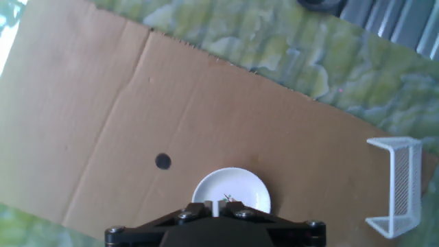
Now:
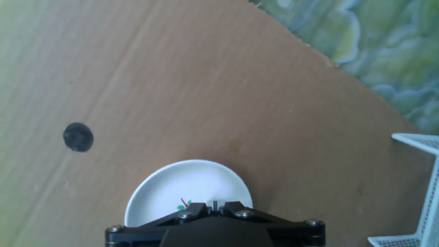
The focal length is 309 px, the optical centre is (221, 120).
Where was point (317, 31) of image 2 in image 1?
[297, 80]
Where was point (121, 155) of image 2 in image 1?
[187, 169]
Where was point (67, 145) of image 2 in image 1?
[157, 166]
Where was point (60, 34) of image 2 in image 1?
[150, 107]
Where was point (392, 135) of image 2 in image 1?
[367, 140]
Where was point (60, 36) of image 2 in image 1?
[150, 108]
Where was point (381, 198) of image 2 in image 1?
[371, 187]
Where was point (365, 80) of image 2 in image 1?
[339, 105]
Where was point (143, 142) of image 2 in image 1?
[198, 160]
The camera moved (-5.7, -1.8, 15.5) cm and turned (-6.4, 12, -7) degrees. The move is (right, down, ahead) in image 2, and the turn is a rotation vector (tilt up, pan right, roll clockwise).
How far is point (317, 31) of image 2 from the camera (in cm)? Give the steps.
Match in image 1: (297, 80)
Lens distortion: small
Without the rotation = (297, 80) rotated by (6.4, -12, 7) degrees = (238, 52)
Shift in x = 238 - 317 = -79 px
Pixels from centre = 238 - 221 = 17 px
Depth = (focal length × move right - pixels from centre × move ahead) / shift = (309 × (-5.7) - 17 × 15.5) / (-79) = (-1761.3 - 263.5) / (-79) = -2024.8 / (-79) = 25.6 cm
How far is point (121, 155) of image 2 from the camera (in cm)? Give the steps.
Match in image 1: (187, 169)
Lens distortion: small
Without the rotation = (187, 169) rotated by (6.4, -12, 7) degrees = (116, 127)
Shift in y = 127 - 155 = -28 px
Pixels from centre = 127 - 120 = 7 px
Depth = (focal length × move down - pixels from centre × move ahead) / shift = (309 × (-1.8) - 7 × 15.5) / (-28) = (-556.2 - 108.5) / (-28) = -664.7 / (-28) = 23.7 cm
